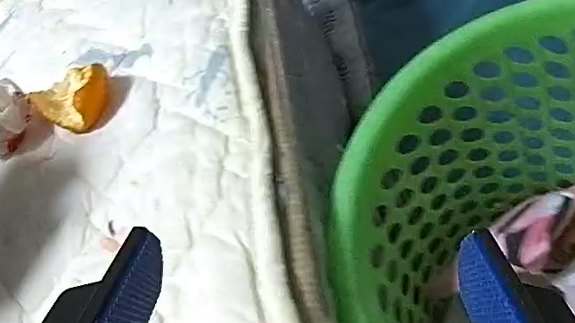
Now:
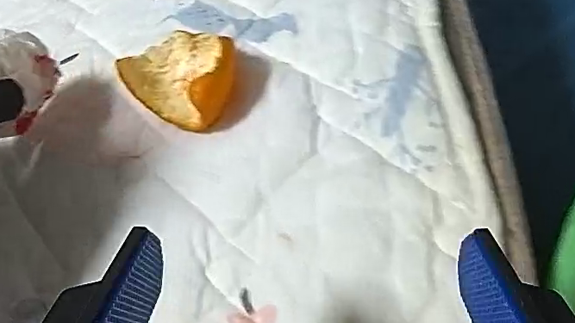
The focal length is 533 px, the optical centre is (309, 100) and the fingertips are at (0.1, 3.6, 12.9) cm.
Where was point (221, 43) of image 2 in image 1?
[93, 67]
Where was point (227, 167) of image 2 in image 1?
[102, 149]
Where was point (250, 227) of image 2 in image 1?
[115, 182]
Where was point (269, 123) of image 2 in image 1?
[128, 115]
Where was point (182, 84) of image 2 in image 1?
[71, 100]
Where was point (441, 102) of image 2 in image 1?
[236, 78]
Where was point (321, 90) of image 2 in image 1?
[163, 89]
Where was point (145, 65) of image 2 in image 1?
[51, 95]
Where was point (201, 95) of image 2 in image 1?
[81, 103]
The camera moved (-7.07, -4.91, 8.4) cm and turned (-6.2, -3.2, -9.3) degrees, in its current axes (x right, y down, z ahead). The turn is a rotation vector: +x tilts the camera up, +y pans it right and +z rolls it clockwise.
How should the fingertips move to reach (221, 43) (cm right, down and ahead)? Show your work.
In image 1: (93, 67)
Lens distortion: too large to triangulate
Depth ≈ 22.8 cm
Right of the camera = (x − centre x) × depth ÷ focal length = (221 − 309) × 22.8 ÷ 533 = -3.8 cm
Down from the camera = (y − centre y) × depth ÷ focal length = (43 − 100) × 22.8 ÷ 533 = -2.4 cm
Offset = (right, down, depth) − fingertips = (-3.8, -2.4, 22.8) − (0.1, 3.6, 12.9) = (-3.9, -6.0, 9.9) cm
Between the fingers? no
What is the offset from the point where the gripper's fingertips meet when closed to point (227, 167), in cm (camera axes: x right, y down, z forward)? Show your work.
In image 1: (102, 149)
Lens distortion: noticeable, but triangulation still works here
Without the rotation = (102, 149) rotated by (6.2, 3.2, 9.3) degrees = (135, 60)
Shift in y = 60 − 167 = -107 px
Pixels from centre = 60 − 100 = -40 px
Depth = (focal length × move down − pixels from centre × move ahead) ÷ shift = (533 × (-4.91) − (-40) × 8.4) ÷ (-107) = (-2617.03 − (-336)) ÷ (-107) = -2281.03 ÷ (-107) = 21.3 cm
Right of the camera = (x − centre x) × depth ÷ focal length = (227 − 309) × 21.3 ÷ 533 = -3.3 cm
Down from the camera = (y − centre y) × depth ÷ focal length = (167 − 100) × 21.3 ÷ 533 = 2.7 cm
Offset = (right, down, depth) − fingertips = (-3.3, 2.7, 21.3) − (0.1, 3.6, 12.9) = (-3.4, -0.9, 8.4) cm
Between the fingers? no
